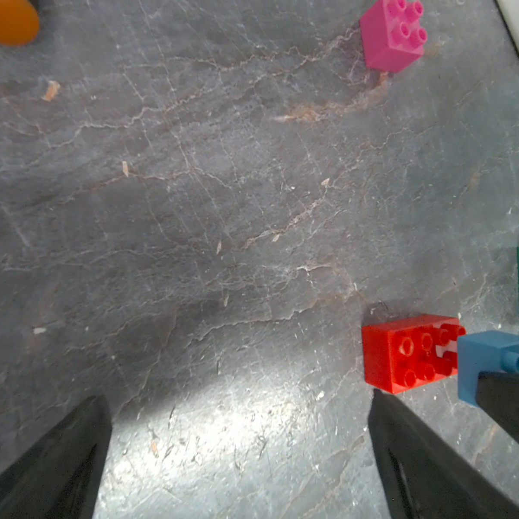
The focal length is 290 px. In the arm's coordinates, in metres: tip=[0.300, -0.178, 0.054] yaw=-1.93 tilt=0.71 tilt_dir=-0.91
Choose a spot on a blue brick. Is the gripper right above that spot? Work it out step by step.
Blue brick: at (500, 352)
Where the gripper would land: (197, 381)
Error right in the image ≈ 0.140 m
Error up in the image ≈ 0.010 m
Image right, in the arm's axes = (cos(yaw), sin(yaw)) = (cos(-1.93), sin(-1.93)) = (-0.352, -0.936)
Image up, in the arm's axes = (-sin(yaw), cos(yaw)) = (0.936, -0.352)
Move = error right · image right + error up · image up = 0.140 · (-0.352, -0.936) + 0.010 · (0.936, -0.352) = (-0.040, -0.135) m
New position = tip + move = (0.300, -0.178) + (-0.040, -0.135) = (0.260, -0.313) m
Distance to move = √((-0.040)² + (-0.135)²) = 0.141 m
Lined up (within 0.02 m)? 0.141 ≥ 0.02, so no
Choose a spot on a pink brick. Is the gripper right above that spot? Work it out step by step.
Pink brick: at (393, 36)
Where the gripper would land: (197, 381)
Error right in the image ≈ 0.113 m
Error up in the image ≈ 0.182 m
Image right, in the arm's axes = (cos(yaw), sin(yaw)) = (cos(-1.93), sin(-1.93)) = (-0.352, -0.936)
Image up, in the arm's axes = (-sin(yaw), cos(yaw)) = (0.936, -0.352)
Move = error right · image right + error up · image up = 0.113 · (-0.352, -0.936) + 0.182 · (0.936, -0.352) = (0.131, -0.170) m
New position = tip + move = (0.300, -0.178) + (0.131, -0.170) = (0.431, -0.348) m
Distance to move = √(0.131² + (-0.170)²) = 0.215 m
Lined up (within 0.02 m)? 0.215 ≥ 0.02, so no
